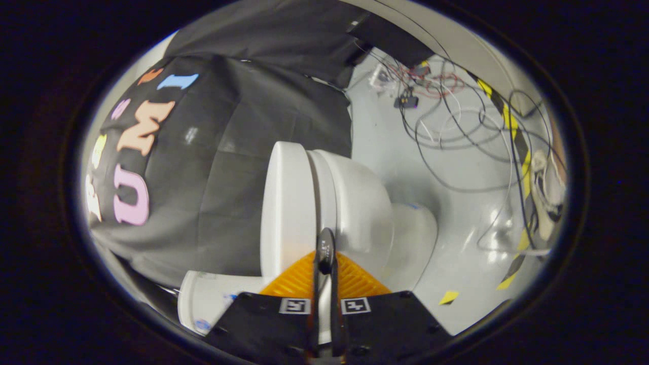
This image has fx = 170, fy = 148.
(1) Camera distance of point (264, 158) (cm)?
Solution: 68.7 cm
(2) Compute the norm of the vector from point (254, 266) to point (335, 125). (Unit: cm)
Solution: 92.3 cm
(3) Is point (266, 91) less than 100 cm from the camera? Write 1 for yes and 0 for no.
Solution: 1
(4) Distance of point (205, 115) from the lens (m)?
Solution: 0.544 m
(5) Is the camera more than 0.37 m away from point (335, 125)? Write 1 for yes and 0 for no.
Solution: 1
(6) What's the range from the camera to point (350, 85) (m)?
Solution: 0.952 m
